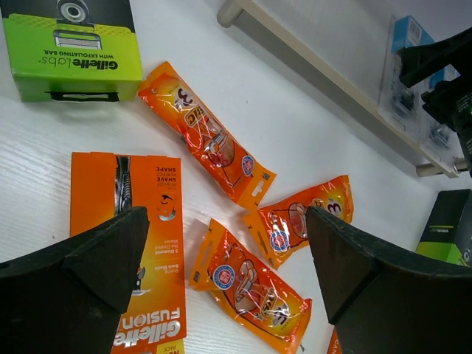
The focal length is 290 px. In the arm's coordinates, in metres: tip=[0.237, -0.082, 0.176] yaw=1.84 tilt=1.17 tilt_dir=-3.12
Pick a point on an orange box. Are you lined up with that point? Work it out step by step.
Orange box: pixel (112, 184)
Where the gripper would land, going straight down: (154, 226)
Error right in the picture ≈ -0.041 m
Error up in the picture ≈ 0.036 m
Picture right, in the arm's axes = (cos(yaw), sin(yaw)) = (cos(1.84), sin(1.84)) = (-0.266, 0.964)
Picture up, in the arm's axes = (-sin(yaw), cos(yaw)) = (-0.964, -0.266)
Move = error right · picture right + error up · picture up = -0.041 · (-0.266, 0.964) + 0.036 · (-0.964, -0.266) = (-0.024, -0.049) m
New position = tip + move = (0.237, -0.082) + (-0.024, -0.049) = (0.213, -0.131) m
Distance to move = √((-0.024)² + (-0.049)²) = 0.055 m
Lined up (within 0.02 m)? 0.055 ≥ 0.02, so no
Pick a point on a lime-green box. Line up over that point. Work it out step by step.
Lime-green box: pixel (74, 51)
Where the gripper would land, going straight down: (154, 226)
Error right in the picture ≈ -0.081 m
Error up in the picture ≈ 0.138 m
Picture right, in the arm's axes = (cos(yaw), sin(yaw)) = (cos(1.84), sin(1.84)) = (-0.266, 0.964)
Picture up, in the arm's axes = (-sin(yaw), cos(yaw)) = (-0.964, -0.266)
Move = error right · picture right + error up · picture up = -0.081 · (-0.266, 0.964) + 0.138 · (-0.964, -0.266) = (-0.111, -0.115) m
New position = tip + move = (0.237, -0.082) + (-0.111, -0.115) = (0.126, -0.197) m
Distance to move = √((-0.111)² + (-0.115)²) = 0.160 m
Lined up already (within 0.02 m)? 0.160 ≥ 0.02, so no
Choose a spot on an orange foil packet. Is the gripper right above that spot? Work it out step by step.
Orange foil packet: pixel (277, 225)
Where the gripper would land, going straight down: (154, 226)
Error right in the picture ≈ 0.150 m
Error up in the picture ≈ 0.004 m
Picture right, in the arm's axes = (cos(yaw), sin(yaw)) = (cos(1.84), sin(1.84)) = (-0.266, 0.964)
Picture up, in the arm's axes = (-sin(yaw), cos(yaw)) = (-0.964, -0.266)
Move = error right · picture right + error up · picture up = 0.150 · (-0.266, 0.964) + 0.004 · (-0.964, -0.266) = (-0.044, 0.144) m
New position = tip + move = (0.237, -0.082) + (-0.044, 0.144) = (0.193, 0.062) m
Distance to move = √((-0.044)² + 0.144²) = 0.151 m
Lined up (within 0.02 m)? 0.151 ≥ 0.02, so no
